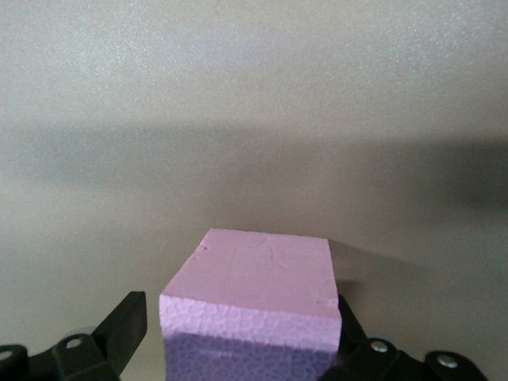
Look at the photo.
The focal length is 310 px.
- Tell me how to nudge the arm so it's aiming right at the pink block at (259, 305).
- right by 0.011 metres and up by 0.032 metres
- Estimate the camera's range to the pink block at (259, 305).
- approximately 0.099 metres
